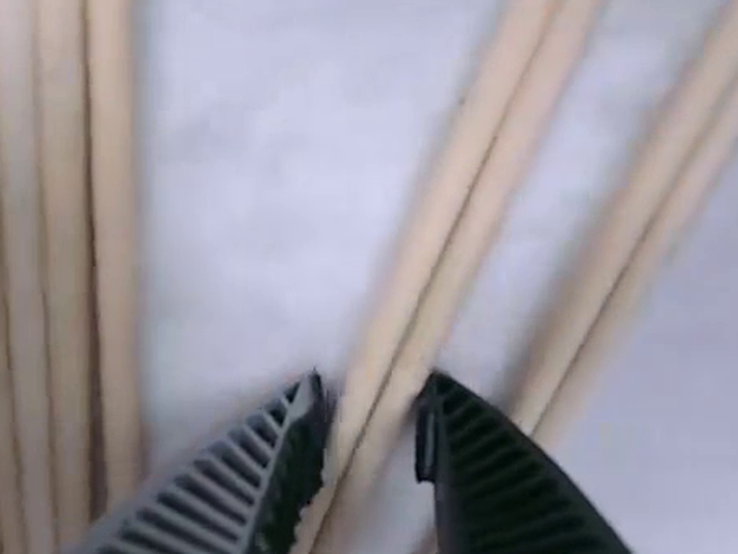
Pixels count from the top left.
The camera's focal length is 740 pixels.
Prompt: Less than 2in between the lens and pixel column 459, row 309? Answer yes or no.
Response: No

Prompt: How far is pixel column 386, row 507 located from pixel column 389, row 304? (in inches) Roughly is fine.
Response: About 2in

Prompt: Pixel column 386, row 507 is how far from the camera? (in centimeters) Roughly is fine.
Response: About 14cm

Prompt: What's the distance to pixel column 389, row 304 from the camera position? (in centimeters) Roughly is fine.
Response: About 12cm

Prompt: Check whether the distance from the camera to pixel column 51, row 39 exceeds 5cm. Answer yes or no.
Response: Yes

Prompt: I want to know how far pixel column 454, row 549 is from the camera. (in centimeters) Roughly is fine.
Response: About 10cm

